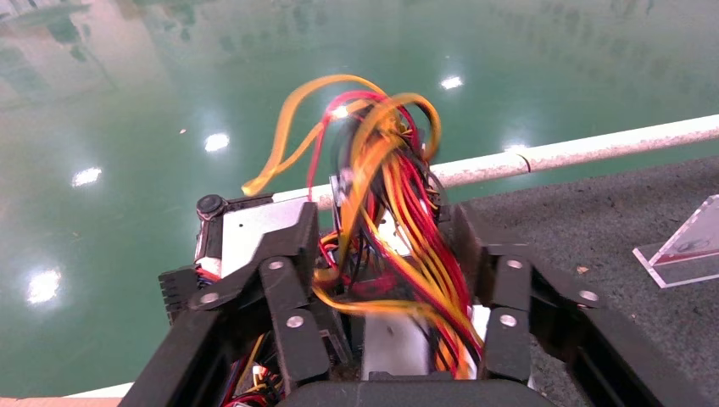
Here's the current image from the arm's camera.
Tell me if the spot at pixel column 653, row 34 is beyond 1.5 m from the camera.
Yep
i need the depth for the spot at pixel column 138, row 346
Measure in metres.
1.25 m
Identify whichever of the spot at pixel column 1, row 313 and the spot at pixel column 315, row 86 lies farther from the camera.
The spot at pixel column 315, row 86
